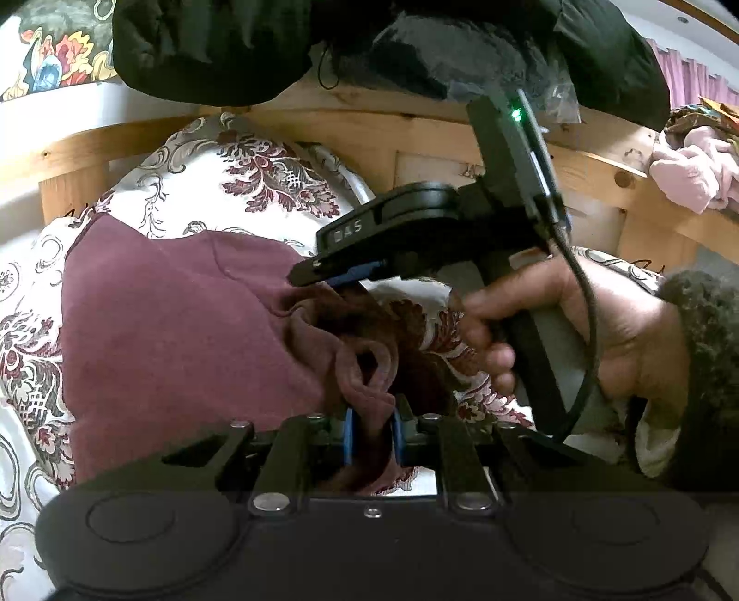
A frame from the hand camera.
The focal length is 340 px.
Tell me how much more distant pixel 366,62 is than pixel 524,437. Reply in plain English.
Just about 0.262 m.
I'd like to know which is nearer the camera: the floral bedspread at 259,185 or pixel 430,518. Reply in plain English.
Pretty sure it's pixel 430,518.
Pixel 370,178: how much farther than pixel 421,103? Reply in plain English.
by 0.085 m
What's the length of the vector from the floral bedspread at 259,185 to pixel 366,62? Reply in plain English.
0.208 m or so.
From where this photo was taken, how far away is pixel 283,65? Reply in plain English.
It's roughly 0.300 m from the lens.
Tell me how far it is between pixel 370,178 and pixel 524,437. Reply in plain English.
It's about 0.473 m.
